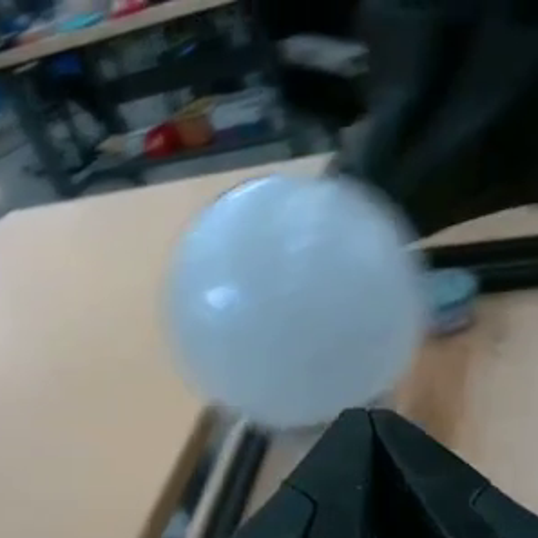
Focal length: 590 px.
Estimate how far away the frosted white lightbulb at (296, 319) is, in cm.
13.9
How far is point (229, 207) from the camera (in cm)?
13.7
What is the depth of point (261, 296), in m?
0.13
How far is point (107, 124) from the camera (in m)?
3.02
